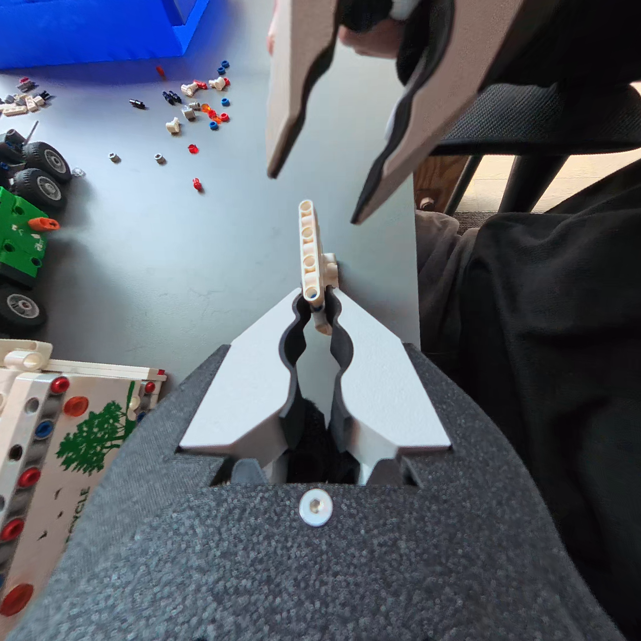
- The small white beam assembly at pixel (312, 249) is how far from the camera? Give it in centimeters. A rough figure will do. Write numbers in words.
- Thirteen centimetres
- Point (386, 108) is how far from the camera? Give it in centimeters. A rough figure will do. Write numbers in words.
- Twenty-four centimetres
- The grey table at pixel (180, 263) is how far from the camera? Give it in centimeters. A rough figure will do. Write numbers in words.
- Twenty centimetres
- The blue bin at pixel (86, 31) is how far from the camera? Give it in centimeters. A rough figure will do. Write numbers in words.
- Twenty-eight centimetres
